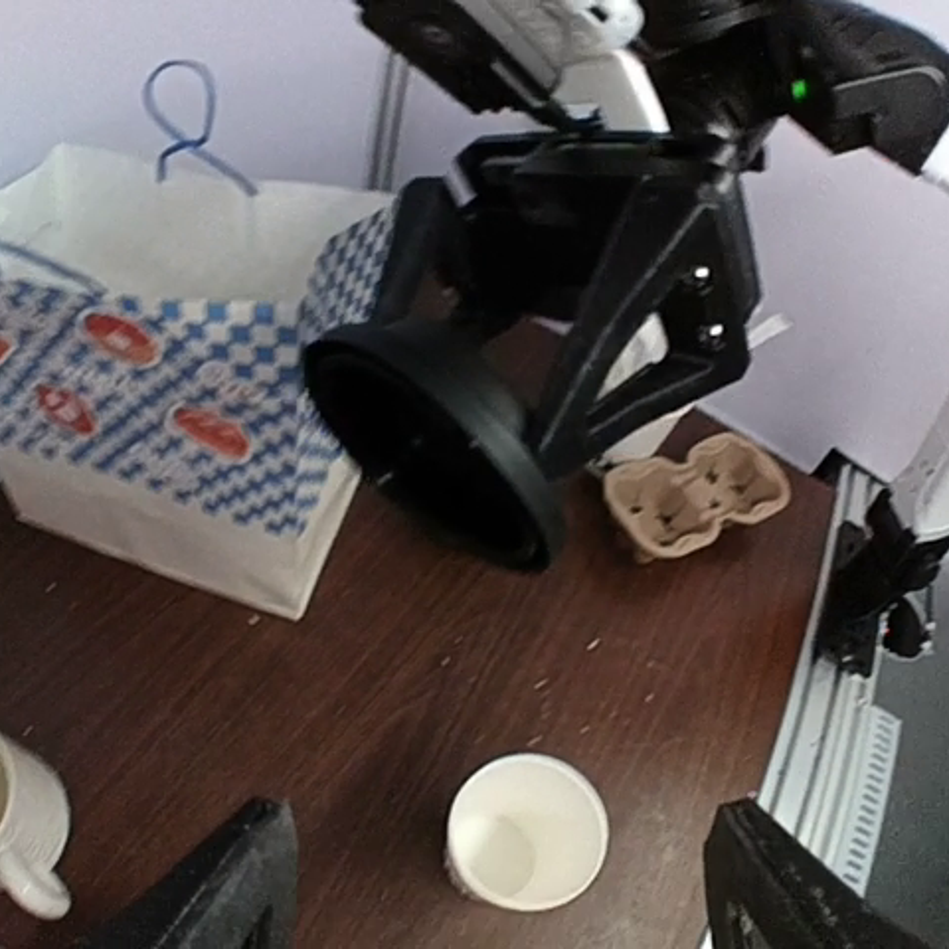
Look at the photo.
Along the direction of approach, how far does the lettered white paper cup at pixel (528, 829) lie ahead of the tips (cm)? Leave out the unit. 21.9
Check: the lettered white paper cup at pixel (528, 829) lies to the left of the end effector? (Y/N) N
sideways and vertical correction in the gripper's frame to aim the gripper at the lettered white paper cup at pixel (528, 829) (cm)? 1.9 to the right / 29.0 down
